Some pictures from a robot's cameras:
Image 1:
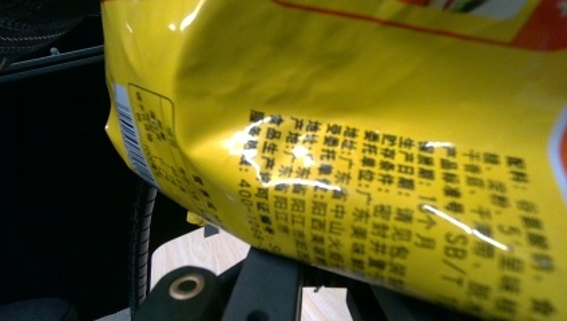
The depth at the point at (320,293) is 24.7 cm.
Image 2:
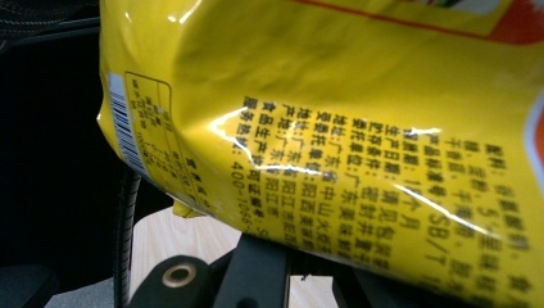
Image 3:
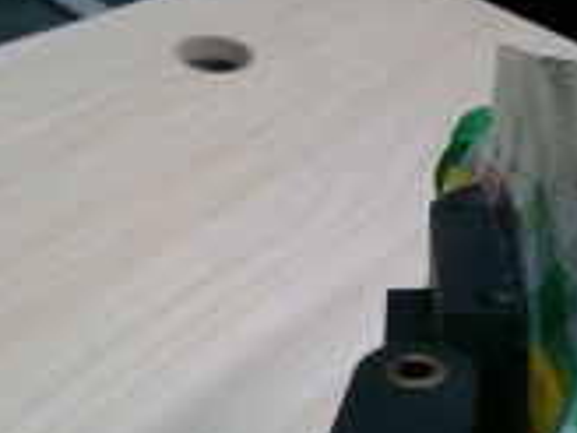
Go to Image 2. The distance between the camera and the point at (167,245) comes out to 32.5 cm.
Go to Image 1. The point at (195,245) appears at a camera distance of 36.1 cm.
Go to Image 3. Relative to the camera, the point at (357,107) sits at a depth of 49.9 cm.
